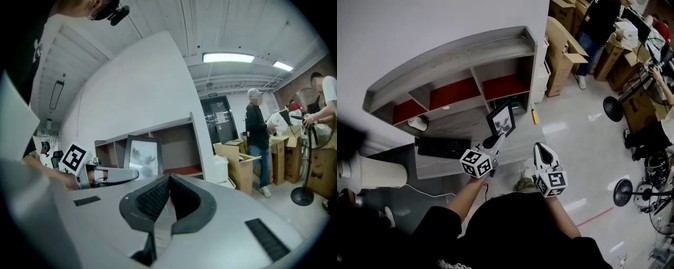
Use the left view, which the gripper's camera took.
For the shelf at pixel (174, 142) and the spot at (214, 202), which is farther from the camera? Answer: the shelf at pixel (174, 142)
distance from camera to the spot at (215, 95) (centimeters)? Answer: approximately 234.9 cm
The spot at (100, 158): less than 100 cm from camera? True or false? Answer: true
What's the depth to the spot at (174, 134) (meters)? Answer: approximately 0.551 m
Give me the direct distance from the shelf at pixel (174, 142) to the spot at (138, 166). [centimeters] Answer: approximately 36.2 cm
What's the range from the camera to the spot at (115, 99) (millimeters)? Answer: approximately 729 mm
